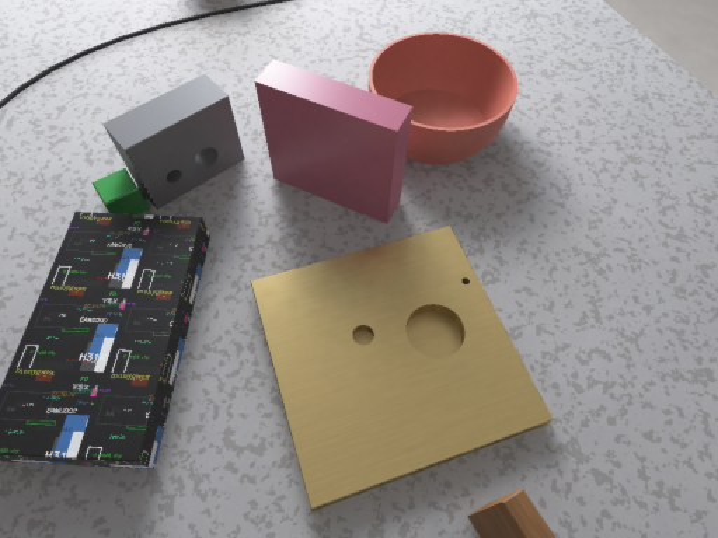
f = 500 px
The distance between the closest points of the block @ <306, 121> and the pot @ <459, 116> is 3.1 centimeters.
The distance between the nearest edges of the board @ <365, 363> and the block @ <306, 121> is 2.3 centimeters.
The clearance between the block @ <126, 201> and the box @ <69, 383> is 0.7 centimeters.
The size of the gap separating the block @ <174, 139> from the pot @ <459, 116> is 10.5 centimeters.
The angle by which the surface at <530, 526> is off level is 1°.
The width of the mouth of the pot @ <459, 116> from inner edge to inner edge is 11.0 centimeters.
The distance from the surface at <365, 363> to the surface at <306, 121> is 16.0 centimeters.
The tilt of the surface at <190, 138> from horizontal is 90°.
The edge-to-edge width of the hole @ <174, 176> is 1.2 centimeters.
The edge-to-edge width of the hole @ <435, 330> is 3.7 centimeters.
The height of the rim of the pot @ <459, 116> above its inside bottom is 4.7 centimeters.
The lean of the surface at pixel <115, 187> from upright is 90°.
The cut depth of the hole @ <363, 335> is 0.8 centimeters.
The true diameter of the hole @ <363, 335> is 1.4 centimeters.
